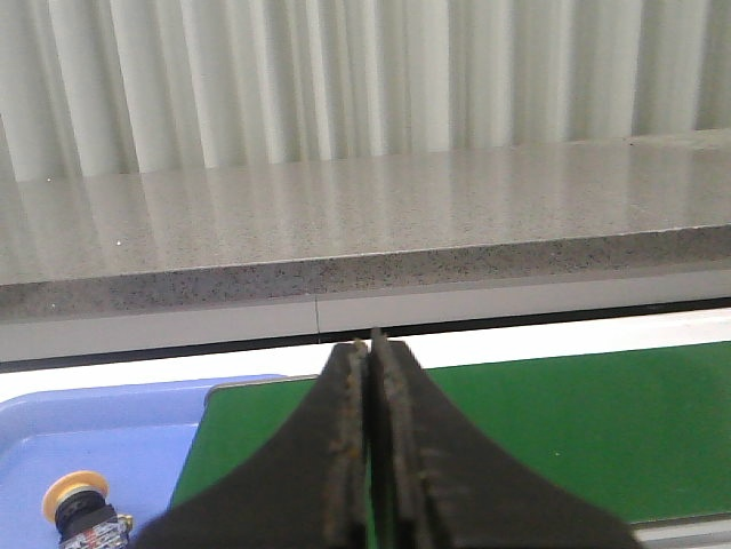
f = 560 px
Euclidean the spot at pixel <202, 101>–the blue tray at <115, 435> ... 72.2cm
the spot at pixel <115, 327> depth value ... 57.9cm
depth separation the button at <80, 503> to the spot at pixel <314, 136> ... 72.4cm
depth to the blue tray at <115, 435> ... 45.9cm
